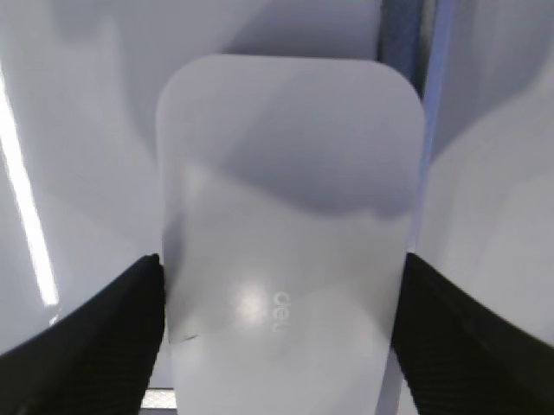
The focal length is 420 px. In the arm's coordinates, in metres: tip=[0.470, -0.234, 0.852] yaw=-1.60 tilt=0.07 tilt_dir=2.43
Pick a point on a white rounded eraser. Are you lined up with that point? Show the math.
White rounded eraser: pixel (285, 233)
Going straight down, the gripper lands at: (274, 280)
Gap right in the picture ≈ 0.002 m
Gap up in the picture ≈ 0.022 m
Picture right, in the arm's axes = (cos(yaw), sin(yaw)) = (cos(-1.60), sin(-1.60)) = (-0.029, -1.000)
Picture up, in the arm's axes = (-sin(yaw), cos(yaw)) = (1.000, -0.029)
Move = gap right × picture right + gap up × picture up = 0.002 × (-0.029, -1.000) + 0.022 × (1.000, -0.029) = (0.022, -0.003) m
Target = tip + move = (0.470, -0.234) + (0.022, -0.003) = (0.492, -0.237) m
Distance to move = √(0.022² + (-0.003)²) = 0.022 m
Lined up (within 0.02 m)? 0.022 ≥ 0.02, so no
